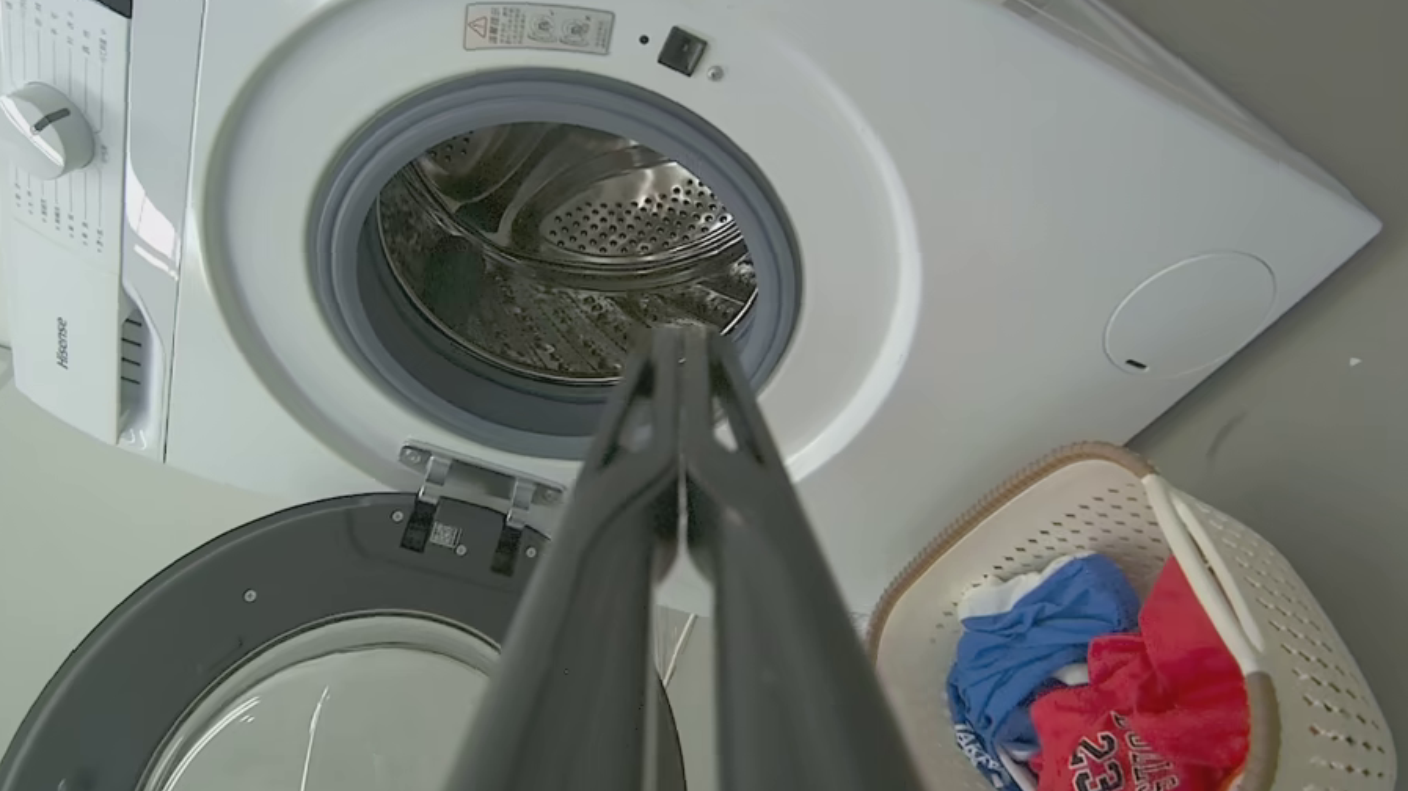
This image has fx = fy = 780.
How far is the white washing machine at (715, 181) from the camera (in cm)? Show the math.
Real span ≈ 83.4 cm
Opposite edges: (3, 46), (1303, 294)
Span in the image = √((1303 - 3)² + (294 - 46)²) = 1323 px
Depth = focal length · real span / span in the image = 780 · 83.4 / 1323 = 49.2 cm
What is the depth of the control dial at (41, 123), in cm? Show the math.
Real span ≈ 5.3 cm
Opposite edges: (24, 87), (66, 173)
Span in the image = √((66 - 24)² + (173 - 87)²) = 96 px
Depth = focal length · real span / span in the image = 780 · 5.3 / 96 = 43.1 cm
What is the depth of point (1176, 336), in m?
0.538
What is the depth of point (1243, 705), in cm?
40.2
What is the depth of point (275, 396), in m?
0.602
